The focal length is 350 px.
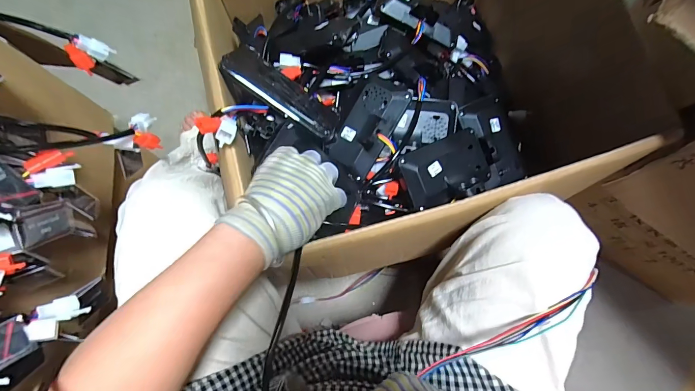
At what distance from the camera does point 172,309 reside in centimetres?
25.0

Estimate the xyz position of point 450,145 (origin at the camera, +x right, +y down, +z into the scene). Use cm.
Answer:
(15.9, -7.7, 53.7)

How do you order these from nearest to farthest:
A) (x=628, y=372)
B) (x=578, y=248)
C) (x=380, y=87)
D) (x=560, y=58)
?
(x=578, y=248)
(x=380, y=87)
(x=560, y=58)
(x=628, y=372)

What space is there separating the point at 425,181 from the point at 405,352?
0.768ft

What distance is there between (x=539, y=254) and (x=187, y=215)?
388 mm

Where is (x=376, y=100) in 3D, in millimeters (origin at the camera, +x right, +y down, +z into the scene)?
(44, -145, 530)

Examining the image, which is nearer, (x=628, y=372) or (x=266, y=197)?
(x=266, y=197)

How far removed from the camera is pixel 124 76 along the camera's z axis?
49.3cm

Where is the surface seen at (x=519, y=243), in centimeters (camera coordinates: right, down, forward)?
(17.6, 4.9, 35.4)

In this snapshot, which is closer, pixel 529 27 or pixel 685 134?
pixel 685 134

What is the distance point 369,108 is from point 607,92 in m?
0.360

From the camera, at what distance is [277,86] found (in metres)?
0.456

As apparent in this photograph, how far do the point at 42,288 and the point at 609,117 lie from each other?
79.0 centimetres

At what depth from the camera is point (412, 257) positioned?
53.6 centimetres

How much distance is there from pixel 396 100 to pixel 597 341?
778 mm

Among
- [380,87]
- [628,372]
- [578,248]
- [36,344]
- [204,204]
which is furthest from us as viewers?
[628,372]

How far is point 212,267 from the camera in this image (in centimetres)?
27.2

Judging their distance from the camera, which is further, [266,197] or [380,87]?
[380,87]

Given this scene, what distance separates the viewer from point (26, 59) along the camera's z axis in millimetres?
410

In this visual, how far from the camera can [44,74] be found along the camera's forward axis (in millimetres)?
433

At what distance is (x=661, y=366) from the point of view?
80.3 centimetres

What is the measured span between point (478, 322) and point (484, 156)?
0.293 meters

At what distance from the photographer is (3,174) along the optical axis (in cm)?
30.4
